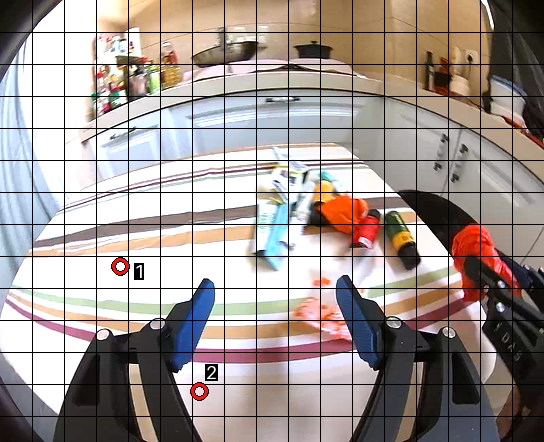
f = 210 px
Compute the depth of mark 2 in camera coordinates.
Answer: 104 millimeters.
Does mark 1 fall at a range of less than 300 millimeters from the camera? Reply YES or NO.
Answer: YES.
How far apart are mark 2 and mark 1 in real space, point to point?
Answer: 168 millimeters.
